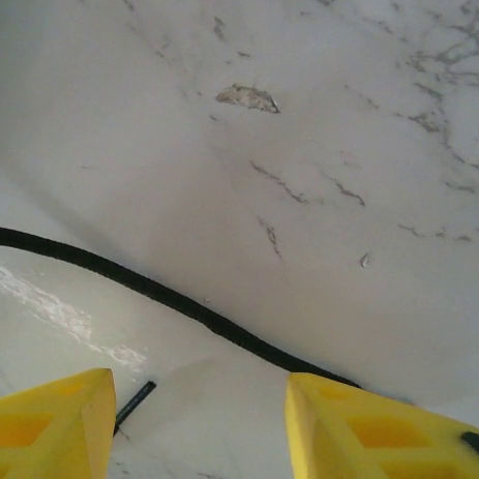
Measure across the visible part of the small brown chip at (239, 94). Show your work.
True size ≈ 1.3 cm
Opposite edges: (221, 91), (274, 102)
Size in pixels = sqrt((274 - 221)^2 + (102 - 91)^2) = 54 px
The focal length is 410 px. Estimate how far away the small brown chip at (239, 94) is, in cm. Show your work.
Depth = focal length * true size / size in pixels = 410 * 1.3 / 54 = 9.9 cm
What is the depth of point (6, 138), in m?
0.10
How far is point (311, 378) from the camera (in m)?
0.09
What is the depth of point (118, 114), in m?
0.10
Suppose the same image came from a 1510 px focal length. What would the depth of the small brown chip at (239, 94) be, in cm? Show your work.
Depth = focal length * true size / size in pixels = 1510 * 1.3 / 54 = 36.4 cm
